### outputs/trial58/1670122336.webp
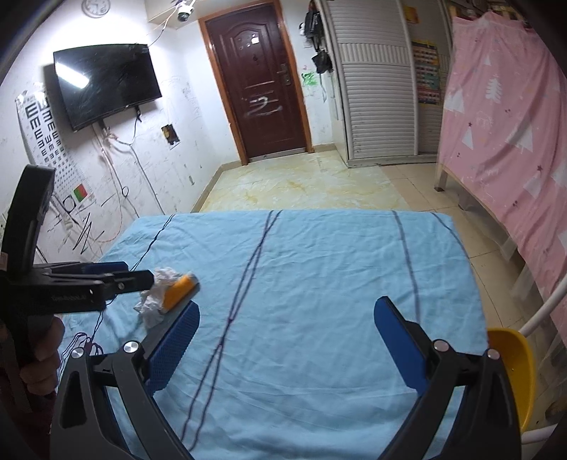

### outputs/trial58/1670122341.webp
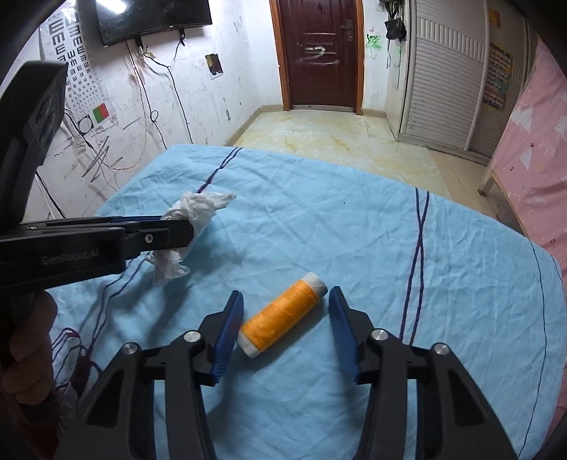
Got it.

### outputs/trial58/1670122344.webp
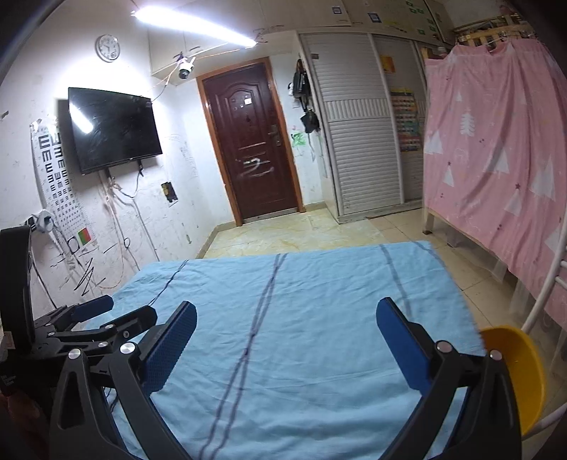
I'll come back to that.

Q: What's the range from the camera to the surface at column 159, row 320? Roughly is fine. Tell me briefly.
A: 10 inches.
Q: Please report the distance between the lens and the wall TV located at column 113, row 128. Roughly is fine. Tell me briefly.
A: 36 inches from the camera.
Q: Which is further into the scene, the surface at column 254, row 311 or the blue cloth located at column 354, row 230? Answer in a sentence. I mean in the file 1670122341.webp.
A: The blue cloth located at column 354, row 230 sits farther back.
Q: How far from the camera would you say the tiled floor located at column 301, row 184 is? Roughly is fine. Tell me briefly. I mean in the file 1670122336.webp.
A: 75 inches from the camera.
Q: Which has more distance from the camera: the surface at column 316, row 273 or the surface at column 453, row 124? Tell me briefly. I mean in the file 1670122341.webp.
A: Looks like the surface at column 453, row 124.
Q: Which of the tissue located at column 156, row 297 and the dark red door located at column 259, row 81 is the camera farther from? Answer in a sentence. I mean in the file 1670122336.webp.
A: The dark red door is the more distant one.
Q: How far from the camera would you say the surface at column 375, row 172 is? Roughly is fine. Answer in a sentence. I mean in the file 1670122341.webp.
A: I'd say 54 inches.
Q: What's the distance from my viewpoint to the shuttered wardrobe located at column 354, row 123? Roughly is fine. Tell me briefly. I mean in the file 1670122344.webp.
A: Roughly 69 inches from the viewpoint.
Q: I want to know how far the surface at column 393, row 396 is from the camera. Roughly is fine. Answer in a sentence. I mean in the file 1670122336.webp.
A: It's 4 inches away.
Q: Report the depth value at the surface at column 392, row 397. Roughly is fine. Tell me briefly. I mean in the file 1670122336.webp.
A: Close to 4 inches.
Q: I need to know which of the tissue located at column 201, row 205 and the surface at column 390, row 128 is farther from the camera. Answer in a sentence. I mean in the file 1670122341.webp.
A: The surface at column 390, row 128 is farther.
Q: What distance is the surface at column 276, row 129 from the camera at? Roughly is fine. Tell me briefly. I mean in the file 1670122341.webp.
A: Roughly 75 inches.
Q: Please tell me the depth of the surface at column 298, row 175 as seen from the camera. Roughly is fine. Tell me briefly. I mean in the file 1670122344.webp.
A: About 101 inches.
